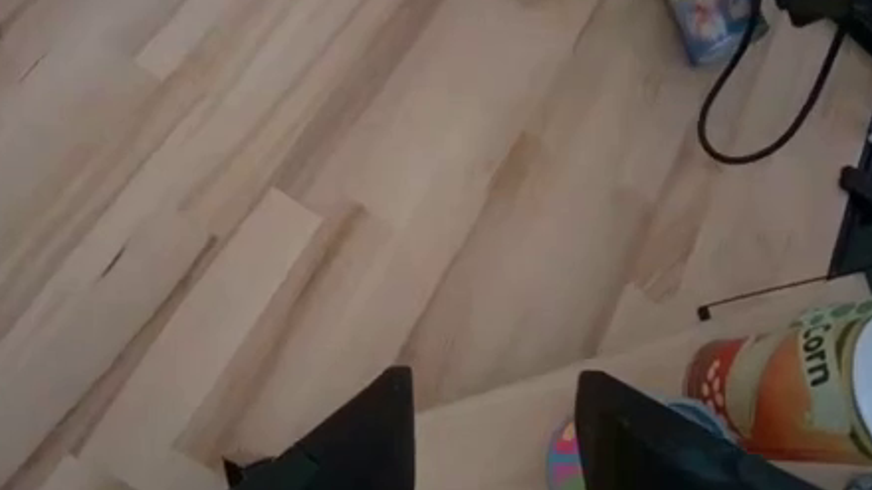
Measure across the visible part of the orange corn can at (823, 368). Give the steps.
True size ≈ 7.1 cm
Opposite edges: (823, 308), (823, 461)
Size in the image = 461 - 308 = 153 px
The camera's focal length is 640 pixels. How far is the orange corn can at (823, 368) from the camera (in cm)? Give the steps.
Depth = focal length × true size / size in the image = 640 × 7.1 / 153 = 29.7 cm
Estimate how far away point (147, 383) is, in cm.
39.0
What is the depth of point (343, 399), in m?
0.433
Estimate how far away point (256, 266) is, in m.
0.428
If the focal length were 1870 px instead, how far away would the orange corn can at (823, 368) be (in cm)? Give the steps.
Depth = focal length × true size / size in the image = 1870 × 7.1 / 153 = 86.8 cm
